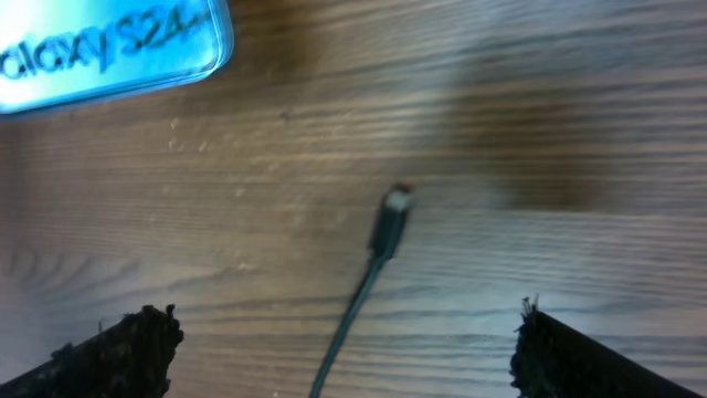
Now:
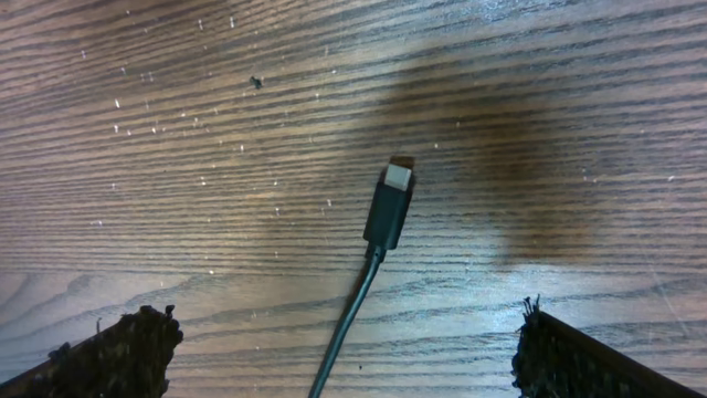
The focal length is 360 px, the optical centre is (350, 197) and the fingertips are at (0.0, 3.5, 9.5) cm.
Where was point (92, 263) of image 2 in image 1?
[142, 252]
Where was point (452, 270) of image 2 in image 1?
[443, 279]
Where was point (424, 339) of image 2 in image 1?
[416, 336]
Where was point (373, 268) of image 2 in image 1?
[372, 275]
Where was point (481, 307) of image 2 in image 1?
[465, 312]
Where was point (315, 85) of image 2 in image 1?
[335, 122]
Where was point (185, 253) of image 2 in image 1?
[220, 250]
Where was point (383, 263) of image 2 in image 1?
[382, 270]
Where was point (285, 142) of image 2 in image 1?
[308, 166]
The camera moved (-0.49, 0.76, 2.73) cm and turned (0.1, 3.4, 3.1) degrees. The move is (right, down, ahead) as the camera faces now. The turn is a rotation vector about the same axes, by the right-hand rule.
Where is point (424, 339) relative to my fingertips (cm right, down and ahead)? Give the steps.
In image 1: (416, 336)
Lens distortion: small
Corrected for the turn = (416, 336) rotated by (-0.1, -3.4, -3.1) degrees = (402, 332)
Shift in x = 402 - 424 = -22 px
Pixels from centre = 402 - 350 = 52 px
Depth = (focal length × move right - pixels from centre × move ahead) / shift = (360 × (-0.49) - 52 × 2.73) / (-22) = (-176.4 - 141.96) / (-22) = -318.36 / (-22) = 14.5 cm
Right of the camera = (x - centre x) × depth / focal length = (424 - 350) × 14.5 / 360 = 3.0 cm
Down from the camera = (y - centre y) × depth / focal length = (339 - 197) × 14.5 / 360 = 5.7 cm
From the fingertips = (right, down, depth) - fingertips = (3.0, 5.7, 14.5) - (0.0, 3.5, 9.5) = (3.0, 2.2, 5.0) cm
Would the fingertips close on that exact spot? no
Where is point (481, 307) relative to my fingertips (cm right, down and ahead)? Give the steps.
In image 1: (465, 312)
Lens distortion: small
Corrected for the turn = (465, 312) rotated by (-0.1, -3.4, -3.1) degrees = (448, 305)
Shift in x = 448 - 481 = -33 px
Pixels from centre = 448 - 350 = 98 px
Depth = (focal length × move right - pixels from centre × move ahead) / shift = (360 × (-0.49) - 98 × 2.73) / (-33) = (-176.4 - 267.54) / (-33) = -443.94 / (-33) = 13.5 cm
Right of the camera = (x - centre x) × depth / focal length = (481 - 350) × 13.5 / 360 = 4.9 cm
Down from the camera = (y - centre y) × depth / focal length = (307 - 197) × 13.5 / 360 = 4.1 cm
From the fingertips = (right, down, depth) - fingertips = (4.9, 4.1, 13.5) - (0.0, 3.5, 9.5) = (4.9, 0.6, 4.0) cm
Would the fingertips close on that exact spot? no
